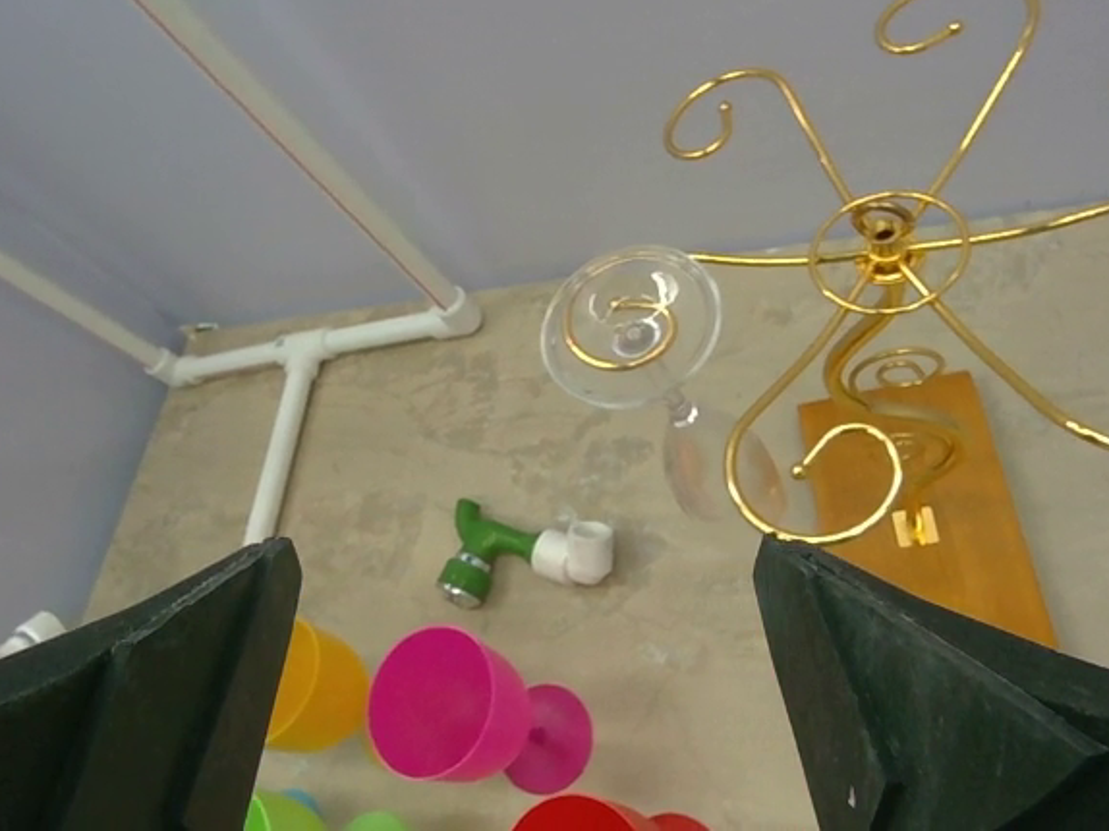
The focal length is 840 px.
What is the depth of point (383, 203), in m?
0.767
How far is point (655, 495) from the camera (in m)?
0.661
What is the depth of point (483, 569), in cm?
66.4
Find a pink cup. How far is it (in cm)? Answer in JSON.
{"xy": [441, 710], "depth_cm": 53.4}
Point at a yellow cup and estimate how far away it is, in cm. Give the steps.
Pixel: (321, 696)
Edges: (309, 751), (337, 638)
Span in the image = sqrt((337 - 309)^2 + (751 - 638)^2) = 116 px
Real span: about 7.1 cm
Depth = focal length * real span / span in the image = 840 * 7.1 / 116 = 51.4 cm
